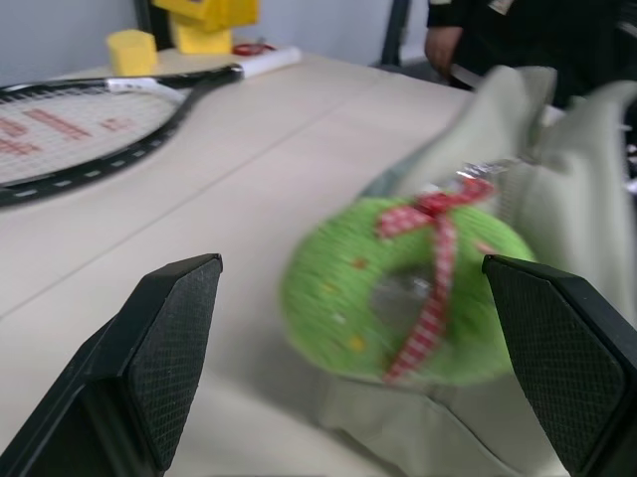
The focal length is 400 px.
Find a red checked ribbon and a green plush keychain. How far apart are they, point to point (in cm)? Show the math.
Red checked ribbon: at (430, 209), depth ~ 11.3 cm
Green plush keychain: at (388, 300), depth ~ 11.3 cm
Offset across the image ~ 2.9 cm
Depth offset = 11.3 - 11.3 = 0.0 cm
Total distance = sqrt(offset across the image**2 + depth offset**2) = sqrt(2.9**2 + 0.0**2) = 2.9 cm
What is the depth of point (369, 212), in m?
0.12
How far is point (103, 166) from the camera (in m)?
0.37
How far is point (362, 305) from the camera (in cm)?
11.3
